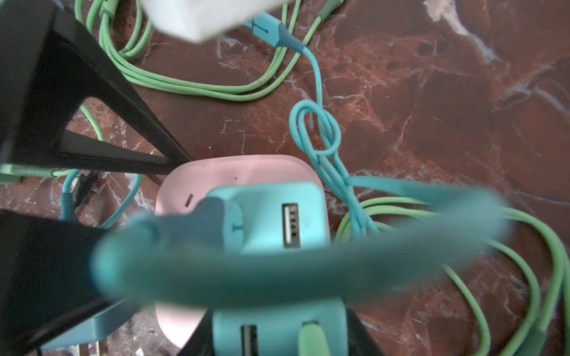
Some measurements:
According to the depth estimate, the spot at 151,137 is 105 millimeters from the camera.
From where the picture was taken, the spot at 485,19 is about 144 millimeters away.
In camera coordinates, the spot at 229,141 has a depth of 147 millimeters.
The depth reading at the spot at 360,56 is 147 millimeters.
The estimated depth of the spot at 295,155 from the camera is 143 millimeters.
